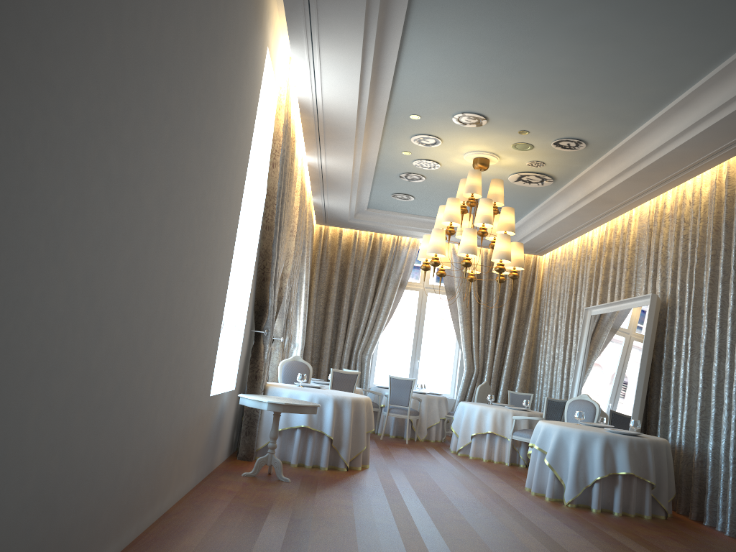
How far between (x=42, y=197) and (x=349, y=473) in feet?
18.6

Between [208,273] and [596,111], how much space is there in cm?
472

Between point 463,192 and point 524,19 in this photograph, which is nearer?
point 524,19

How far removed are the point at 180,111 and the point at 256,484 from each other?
3.68 metres

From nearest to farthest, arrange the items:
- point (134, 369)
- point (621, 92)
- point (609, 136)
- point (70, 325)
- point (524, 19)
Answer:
1. point (70, 325)
2. point (134, 369)
3. point (524, 19)
4. point (621, 92)
5. point (609, 136)

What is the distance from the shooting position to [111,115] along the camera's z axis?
262 centimetres

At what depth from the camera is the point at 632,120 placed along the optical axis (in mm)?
7182

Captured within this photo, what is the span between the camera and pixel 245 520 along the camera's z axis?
15.1 ft

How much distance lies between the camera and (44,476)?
96.9 inches

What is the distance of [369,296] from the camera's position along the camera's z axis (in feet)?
44.3

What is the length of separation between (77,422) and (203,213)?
200 centimetres

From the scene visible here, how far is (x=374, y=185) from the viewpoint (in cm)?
1110

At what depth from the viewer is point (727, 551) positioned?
5.71m

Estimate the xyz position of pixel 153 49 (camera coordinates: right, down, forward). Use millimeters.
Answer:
(-1010, -1068, 3001)

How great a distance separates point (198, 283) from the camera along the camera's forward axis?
14.9 feet

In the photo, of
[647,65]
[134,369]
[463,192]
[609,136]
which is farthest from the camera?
[463,192]

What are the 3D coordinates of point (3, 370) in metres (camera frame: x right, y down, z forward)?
(-1.17, 0.30, 2.05)

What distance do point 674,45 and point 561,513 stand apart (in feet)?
15.0

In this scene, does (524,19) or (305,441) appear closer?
(524,19)

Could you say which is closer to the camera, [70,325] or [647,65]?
[70,325]

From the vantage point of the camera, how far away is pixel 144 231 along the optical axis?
127 inches

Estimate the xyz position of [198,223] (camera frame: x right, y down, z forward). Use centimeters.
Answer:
(-115, -36, 430)

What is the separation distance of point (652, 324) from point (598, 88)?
3.32 metres
